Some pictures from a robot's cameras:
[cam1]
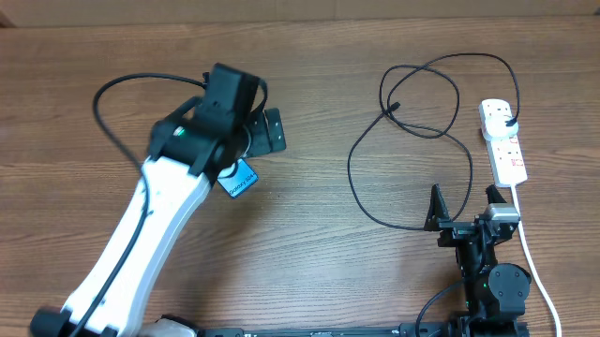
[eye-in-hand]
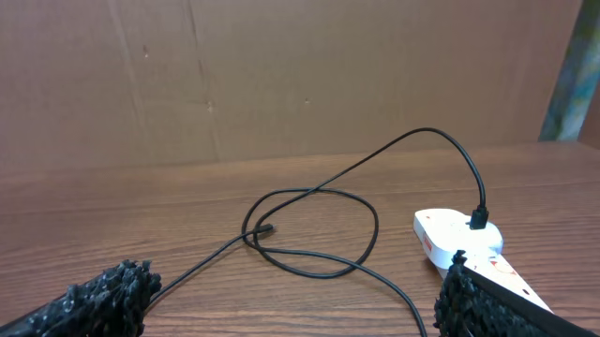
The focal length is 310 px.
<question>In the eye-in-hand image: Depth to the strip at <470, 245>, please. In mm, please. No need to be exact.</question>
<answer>286</answer>
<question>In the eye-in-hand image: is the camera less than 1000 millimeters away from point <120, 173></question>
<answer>yep</answer>
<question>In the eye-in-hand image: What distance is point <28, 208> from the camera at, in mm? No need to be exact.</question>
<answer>517</answer>
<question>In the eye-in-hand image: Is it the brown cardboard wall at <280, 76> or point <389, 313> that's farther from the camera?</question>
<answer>brown cardboard wall at <280, 76></answer>
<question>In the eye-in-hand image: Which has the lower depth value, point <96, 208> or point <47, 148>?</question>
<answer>point <96, 208></answer>
